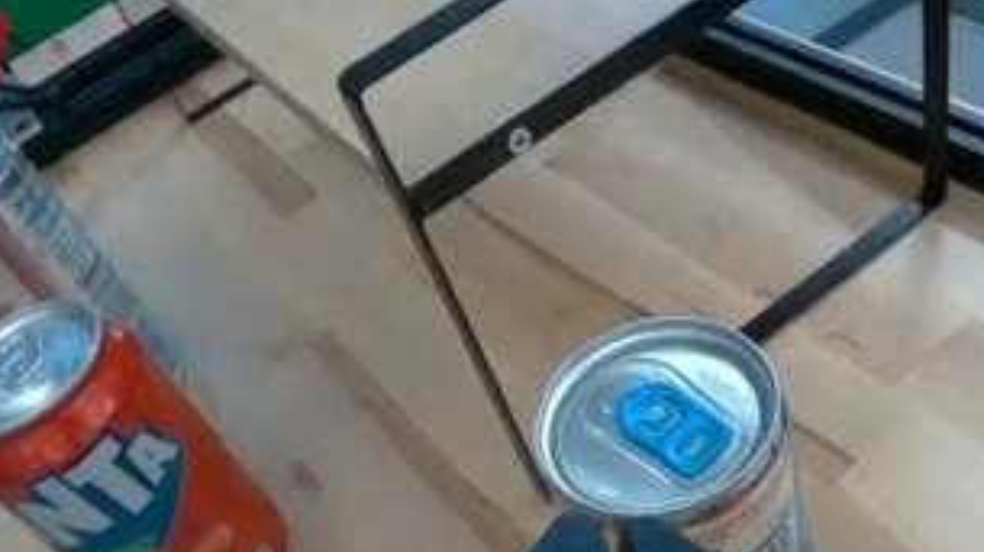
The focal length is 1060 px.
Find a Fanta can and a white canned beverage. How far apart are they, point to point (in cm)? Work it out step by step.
Fanta can: at (79, 434), depth ≈ 30.5 cm
White canned beverage: at (659, 418), depth ≈ 21.3 cm
Gap across the image ≈ 15.7 cm
Depth gap = 30.5 − 21.3 = 9.2 cm
Distance = √(gap across the image² + depth gap²) = √(15.7² + 9.2²) = 18.2 cm
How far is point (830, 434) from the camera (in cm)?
36.2
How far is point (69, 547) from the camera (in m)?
0.33
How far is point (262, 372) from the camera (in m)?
0.47
